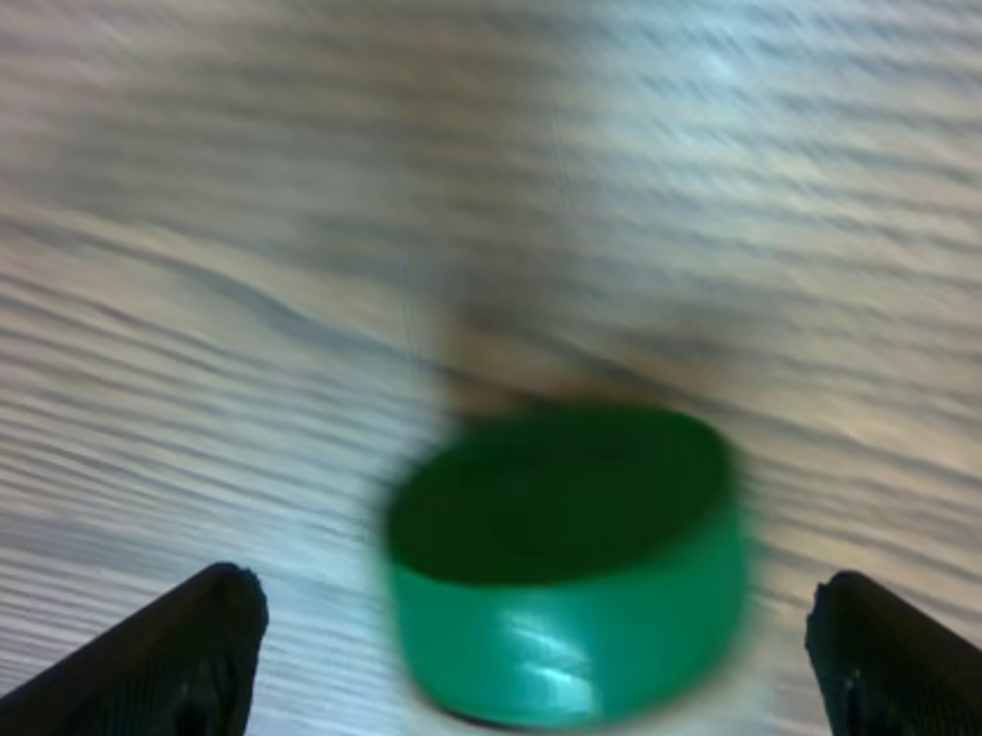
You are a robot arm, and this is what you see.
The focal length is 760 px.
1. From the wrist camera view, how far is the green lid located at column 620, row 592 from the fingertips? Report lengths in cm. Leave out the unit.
2.8
